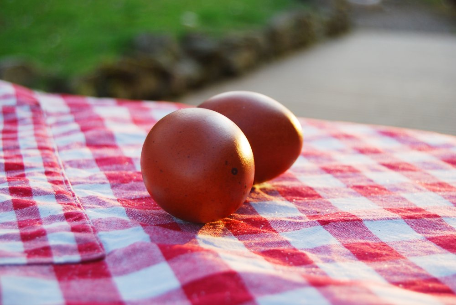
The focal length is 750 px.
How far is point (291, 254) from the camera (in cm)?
27.8
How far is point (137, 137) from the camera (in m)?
0.403
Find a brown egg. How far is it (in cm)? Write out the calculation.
Pixel: (197, 165)
Opposite edges: (159, 121), (235, 209)
Size in the image = sqrt((235 - 159)**2 + (209 - 121)**2) = 116 px
Physical size ~ 4.5 cm
Distance from the camera = focal length * physical size / size in the image = 750 * 4.5 / 116 = 29.1 cm
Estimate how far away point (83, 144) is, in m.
0.383
